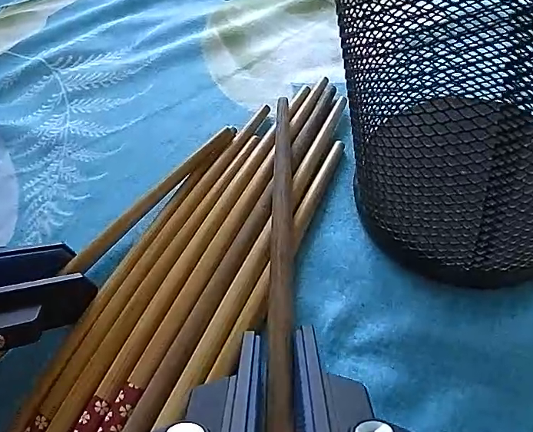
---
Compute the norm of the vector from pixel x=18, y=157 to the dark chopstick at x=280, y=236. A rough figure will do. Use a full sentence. The distance from pixel x=18, y=157 to the dark chopstick at x=280, y=236 is 162 mm.
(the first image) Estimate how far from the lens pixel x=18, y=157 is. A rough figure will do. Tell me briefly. Pixel x=18, y=157 is at a depth of 224 mm.
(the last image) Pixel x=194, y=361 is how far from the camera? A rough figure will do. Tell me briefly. The range from the camera to pixel x=194, y=361 is 129 mm.
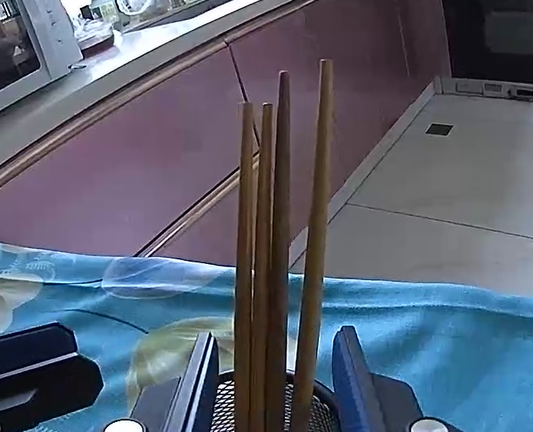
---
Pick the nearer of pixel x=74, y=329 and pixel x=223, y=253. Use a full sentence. Looking at pixel x=74, y=329 and pixel x=223, y=253, what sits nearer the lens is pixel x=74, y=329.
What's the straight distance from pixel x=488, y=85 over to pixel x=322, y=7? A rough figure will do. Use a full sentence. Measured point to point, pixel x=488, y=85 and pixel x=322, y=7 are 1179 mm apart.
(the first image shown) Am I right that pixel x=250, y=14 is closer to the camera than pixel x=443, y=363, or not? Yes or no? No.
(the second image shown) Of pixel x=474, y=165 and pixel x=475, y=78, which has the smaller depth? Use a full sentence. From the camera's viewpoint, the closer of pixel x=474, y=165 and pixel x=475, y=78 is pixel x=474, y=165.
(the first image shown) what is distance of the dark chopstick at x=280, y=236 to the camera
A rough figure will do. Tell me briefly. The dark chopstick at x=280, y=236 sits 143 mm from the camera.
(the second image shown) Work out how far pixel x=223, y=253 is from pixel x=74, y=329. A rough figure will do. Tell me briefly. Between pixel x=223, y=253 and pixel x=74, y=329, the distance is 806 mm.
